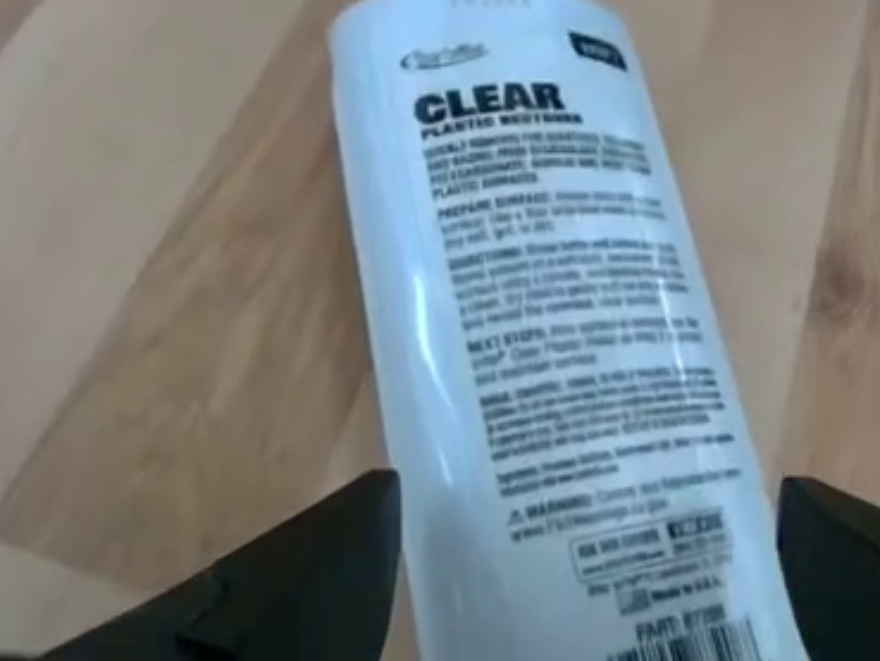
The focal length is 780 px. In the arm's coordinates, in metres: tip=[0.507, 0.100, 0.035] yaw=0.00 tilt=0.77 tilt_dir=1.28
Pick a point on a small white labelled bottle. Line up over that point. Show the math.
Small white labelled bottle: at (575, 371)
Going straight down, the gripper lands at: (573, 517)
Gap right in the picture ≈ 0.001 m
Gap up in the picture ≈ 0.024 m
Picture right, in the arm's axes = (cos(yaw), sin(yaw)) = (cos(0.00), sin(0.00)) = (1.000, 0.000)
Picture up, in the arm's axes = (-sin(yaw), cos(yaw)) = (0.000, 1.000)
Move = gap right × picture right + gap up × picture up = 0.001 × (1.000, 0.000) + 0.024 × (0.000, 1.000) = (0.001, 0.024) m
New position = tip + move = (0.507, 0.100) + (0.001, 0.024) = (0.508, 0.124) m
Length of the move = √(0.001² + 0.024²) = 0.024 m
Already lined up (within 0.02 m)? 0.024 ≥ 0.02, so no
